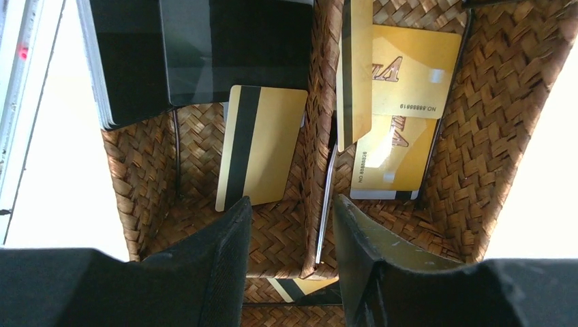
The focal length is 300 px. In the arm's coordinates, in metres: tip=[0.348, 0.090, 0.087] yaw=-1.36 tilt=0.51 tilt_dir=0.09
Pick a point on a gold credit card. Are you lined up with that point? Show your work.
Gold credit card: at (266, 108)
Spot straight below the gripper: (288, 159)
Offset right in the image ≈ -0.014 m
Offset up in the image ≈ 0.039 m
Image right, in the arm's axes = (cos(yaw), sin(yaw)) = (cos(-1.36), sin(-1.36)) = (0.209, -0.978)
Image up, in the arm's axes = (-sin(yaw), cos(yaw)) = (0.978, 0.209)
Move = offset right · image right + offset up · image up = -0.014 · (0.209, -0.978) + 0.039 · (0.978, 0.209) = (0.035, 0.022) m
Target = tip + move = (0.348, 0.090) + (0.035, 0.022) = (0.383, 0.112) m
Length of the move = √(0.035² + 0.022²) = 0.041 m
Lined up (within 0.02 m)? 0.041 ≥ 0.02, so no
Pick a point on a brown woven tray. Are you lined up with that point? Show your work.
Brown woven tray: at (521, 42)
Spot straight below the gripper: (288, 159)
Offset right in the image ≈ 0.109 m
Offset up in the image ≈ 0.076 m
Image right, in the arm's axes = (cos(yaw), sin(yaw)) = (cos(-1.36), sin(-1.36)) = (0.209, -0.978)
Image up, in the arm's axes = (-sin(yaw), cos(yaw)) = (0.978, 0.209)
Move = offset right · image right + offset up · image up = 0.109 · (0.209, -0.978) + 0.076 · (0.978, 0.209) = (0.097, -0.091) m
Target = tip + move = (0.348, 0.090) + (0.097, -0.091) = (0.445, -0.001) m
Length of the move = √(0.097² + (-0.091)²) = 0.133 m
Lined up (within 0.02 m)? 0.133 ≥ 0.02, so no
